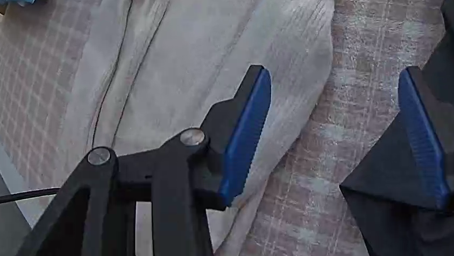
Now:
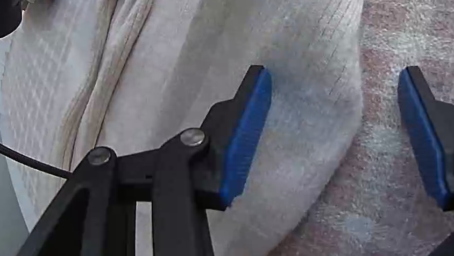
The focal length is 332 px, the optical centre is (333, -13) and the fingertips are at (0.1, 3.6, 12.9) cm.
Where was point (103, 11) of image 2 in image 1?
[122, 12]
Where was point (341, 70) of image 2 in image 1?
[319, 46]
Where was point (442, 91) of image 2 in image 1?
[375, 46]
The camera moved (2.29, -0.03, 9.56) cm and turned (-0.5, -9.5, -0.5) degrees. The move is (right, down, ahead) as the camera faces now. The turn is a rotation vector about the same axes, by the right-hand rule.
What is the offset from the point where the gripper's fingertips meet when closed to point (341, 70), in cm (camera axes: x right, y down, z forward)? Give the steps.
Same point in image 1: (319, 46)
Lens distortion: small
Corrected for the turn = (319, 46) rotated by (0.5, 9.5, 0.5) degrees = (374, 44)
Parallax in x = 374 - 341 = 33 px
Pixels from centre = 374 - 333 = 41 px
Depth = (focal length * move right - pixels from centre * move ahead) / parallax = (332 * 2.29 - 41 * 9.56) / 33 = (760.28 - 391.96) / 33 = 368.32 / 33 = 11.2 cm
Right of the camera = (x - centre x) * depth / focal length = (341 - 333) * 11.2 / 332 = 0.3 cm
Down from the camera = (y - centre y) * depth / focal length = (70 - (-13)) * 11.2 / 332 = 2.8 cm
From the fingertips = (right, down, depth) - fingertips = (0.3, 2.8, 11.2) - (0.1, 3.6, 12.9) = (0.2, -0.8, -1.7) cm
Is that point where the fingertips would close? maybe
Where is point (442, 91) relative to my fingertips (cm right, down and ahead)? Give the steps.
Same point in image 1: (375, 46)
Lens distortion: too large to triangulate
Depth by eye: about 11.4 cm
Right of the camera: about 4.0 cm
Down from the camera: about 3.8 cm
From the fingertips = (right, down, depth) - fingertips = (4.0, 3.8, 11.4) - (0.1, 3.6, 12.9) = (3.9, 0.2, -1.5) cm
Is that point where the fingertips would close? maybe
